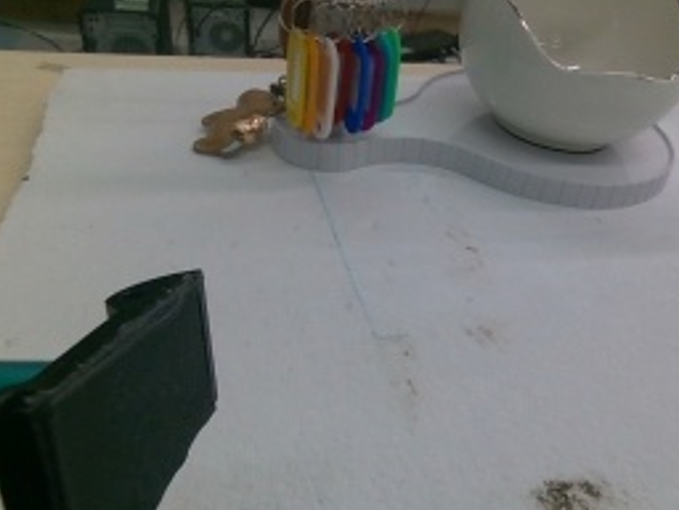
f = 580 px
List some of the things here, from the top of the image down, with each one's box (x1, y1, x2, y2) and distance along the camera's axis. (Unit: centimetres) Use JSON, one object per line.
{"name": "colorful key tag", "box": [286, 29, 305, 130], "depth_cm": 26.7}
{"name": "colorful key tag", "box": [379, 29, 401, 122], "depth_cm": 28.0}
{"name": "colorful key tag", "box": [300, 32, 321, 135], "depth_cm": 26.3}
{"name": "colorful key tag", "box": [313, 37, 340, 141], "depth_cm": 26.0}
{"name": "colorful key tag", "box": [345, 37, 374, 133], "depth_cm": 28.4}
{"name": "colorful key tag", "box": [363, 37, 385, 130], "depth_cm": 27.5}
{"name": "colorful key tag", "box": [334, 37, 358, 125], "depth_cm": 26.4}
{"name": "gray curved tray", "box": [271, 74, 674, 210], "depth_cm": 33.7}

